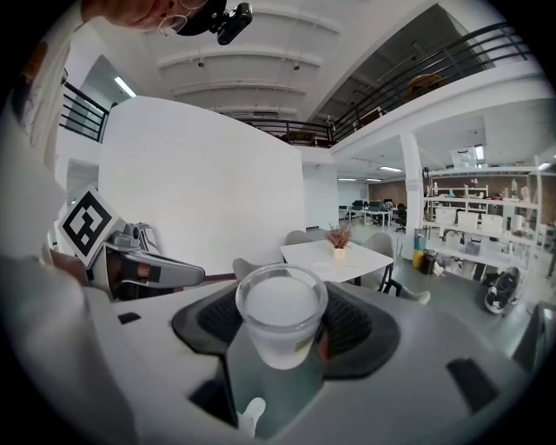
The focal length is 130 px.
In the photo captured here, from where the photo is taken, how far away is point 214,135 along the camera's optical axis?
1.67 m

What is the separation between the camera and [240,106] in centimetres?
498.9

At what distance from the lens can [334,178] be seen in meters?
5.21

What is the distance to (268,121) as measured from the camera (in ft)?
11.04

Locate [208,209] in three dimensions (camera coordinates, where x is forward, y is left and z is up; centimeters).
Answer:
(178.8, 104.4, 15.8)

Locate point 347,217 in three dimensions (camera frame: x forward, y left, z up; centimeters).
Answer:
(594.9, -332.0, 10.1)

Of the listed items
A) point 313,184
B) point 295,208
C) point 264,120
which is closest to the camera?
point 295,208

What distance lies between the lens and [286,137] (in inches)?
150.27

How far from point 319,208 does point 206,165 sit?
445.0 centimetres

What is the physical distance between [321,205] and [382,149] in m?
2.99

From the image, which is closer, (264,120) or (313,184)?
(264,120)

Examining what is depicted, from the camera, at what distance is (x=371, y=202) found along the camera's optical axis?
505.7 centimetres

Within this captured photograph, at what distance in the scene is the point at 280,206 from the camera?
2.03m

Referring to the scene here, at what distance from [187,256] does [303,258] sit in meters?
1.85

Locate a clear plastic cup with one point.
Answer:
(280, 323)

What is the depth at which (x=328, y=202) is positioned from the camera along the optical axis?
5269mm

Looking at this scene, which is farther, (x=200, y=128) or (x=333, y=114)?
(x=333, y=114)

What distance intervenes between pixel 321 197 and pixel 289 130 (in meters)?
2.81
